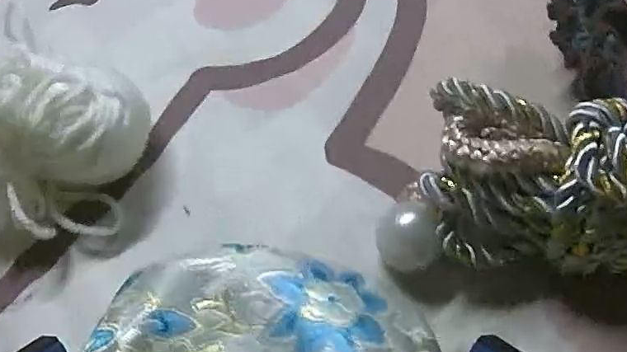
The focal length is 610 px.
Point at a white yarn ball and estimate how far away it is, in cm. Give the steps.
Position in the image: (42, 129)
Edge pixels: (17, 225), (69, 64)
Span in pixels = sqrt((69 - 17)^2 + (225 - 64)^2) = 169 px
True span ≈ 5.0 cm
Depth = focal length * true span / span in pixels = 610 * 5.0 / 169 = 18.0 cm
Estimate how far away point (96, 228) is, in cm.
18.1
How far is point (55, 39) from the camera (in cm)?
24.6
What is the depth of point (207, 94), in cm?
21.4
